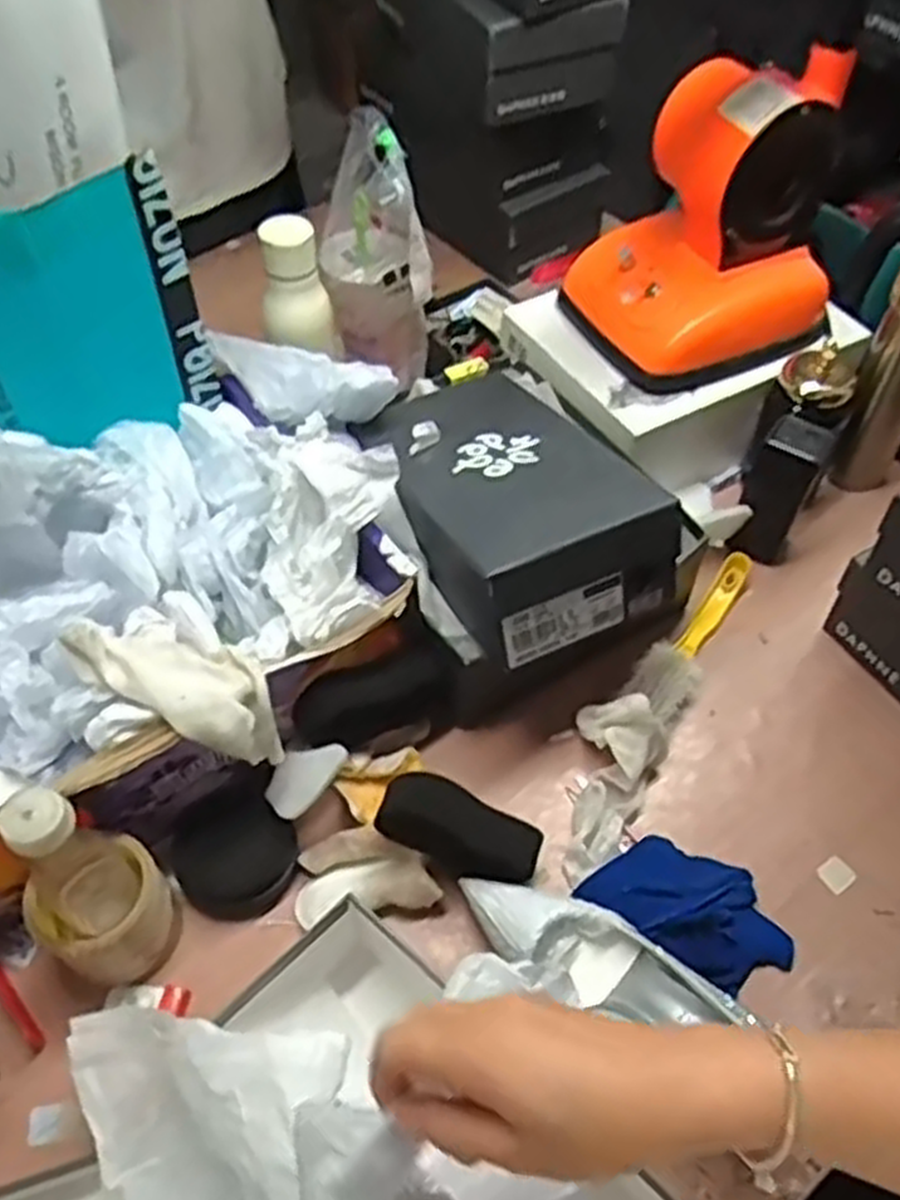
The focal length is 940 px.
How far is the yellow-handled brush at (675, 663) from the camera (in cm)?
84.5
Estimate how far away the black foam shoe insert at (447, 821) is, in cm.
69.7
